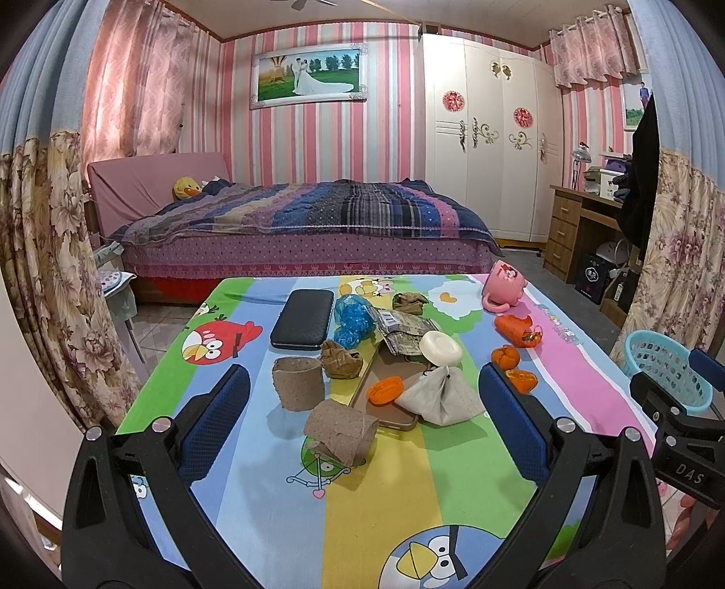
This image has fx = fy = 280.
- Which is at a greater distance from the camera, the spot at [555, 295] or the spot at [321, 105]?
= spot at [321, 105]
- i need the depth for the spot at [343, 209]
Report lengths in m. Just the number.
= 1.25
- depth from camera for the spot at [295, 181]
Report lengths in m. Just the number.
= 2.99
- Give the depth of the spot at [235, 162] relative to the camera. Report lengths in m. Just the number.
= 2.86
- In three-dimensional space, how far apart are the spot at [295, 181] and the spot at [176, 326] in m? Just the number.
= 2.26
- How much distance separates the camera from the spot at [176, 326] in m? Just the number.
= 1.26
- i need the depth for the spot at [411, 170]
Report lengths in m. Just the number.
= 2.93
